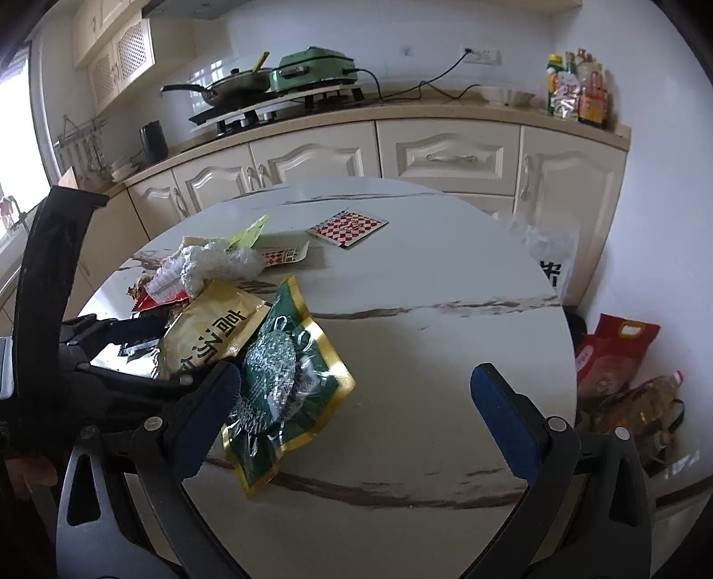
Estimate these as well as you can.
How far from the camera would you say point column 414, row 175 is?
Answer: ~73.2 centimeters.
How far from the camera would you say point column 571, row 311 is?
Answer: ~83.4 centimeters.
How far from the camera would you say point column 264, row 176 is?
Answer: ~82.4 centimeters.
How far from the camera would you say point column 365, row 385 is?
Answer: ~14.7 centimeters.
